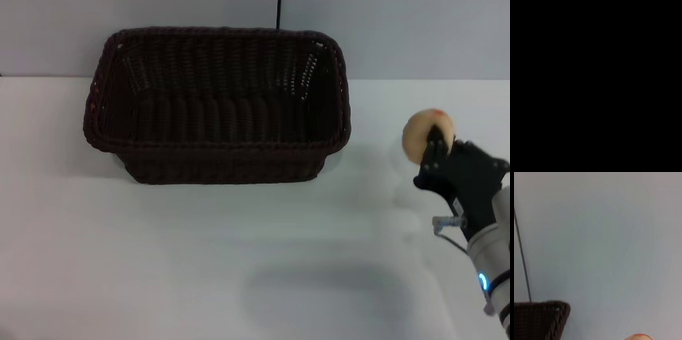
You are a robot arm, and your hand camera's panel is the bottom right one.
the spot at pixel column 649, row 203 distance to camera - 324 millimeters
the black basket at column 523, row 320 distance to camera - 352 millimeters
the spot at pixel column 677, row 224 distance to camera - 328 millimeters
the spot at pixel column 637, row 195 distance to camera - 319 millimeters
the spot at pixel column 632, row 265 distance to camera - 346 millimeters
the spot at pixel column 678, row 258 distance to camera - 339 millimeters
